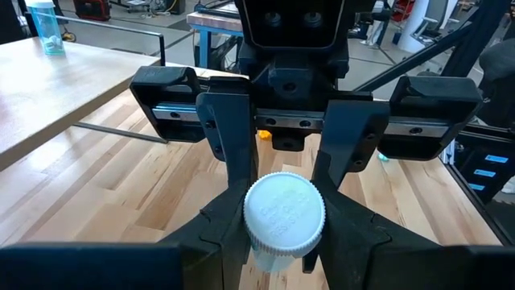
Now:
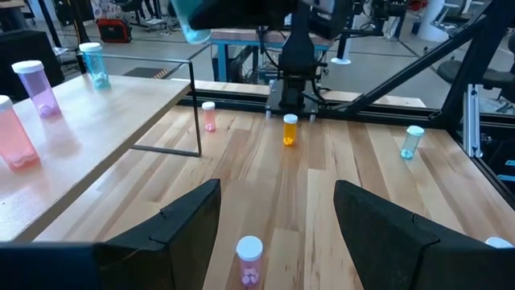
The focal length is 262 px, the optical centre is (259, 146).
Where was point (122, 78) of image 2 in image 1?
[82, 46]
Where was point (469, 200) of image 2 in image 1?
[442, 207]
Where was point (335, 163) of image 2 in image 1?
[311, 161]
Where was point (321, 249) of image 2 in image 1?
hidden
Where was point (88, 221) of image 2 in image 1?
[24, 208]
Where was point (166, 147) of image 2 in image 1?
[130, 130]
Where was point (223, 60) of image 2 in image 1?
[205, 48]
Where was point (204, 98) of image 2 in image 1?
hidden
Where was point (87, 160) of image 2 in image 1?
[13, 132]
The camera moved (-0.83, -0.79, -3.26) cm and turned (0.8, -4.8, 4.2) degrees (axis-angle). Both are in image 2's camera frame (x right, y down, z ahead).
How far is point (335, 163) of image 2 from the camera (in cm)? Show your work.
Match in image 1: (311, 161)
Lens distortion: small
Without the rotation = (311, 161) rotated by (-0.8, 4.8, -4.2) degrees = (335, 160)
Parallax in y = 160 - 163 = -3 px, too small to triangulate
Depth ≈ 48.7 cm
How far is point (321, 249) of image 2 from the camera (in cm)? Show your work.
Match in image 1: hidden, so can't triangulate
Depth ≈ 33.9 cm
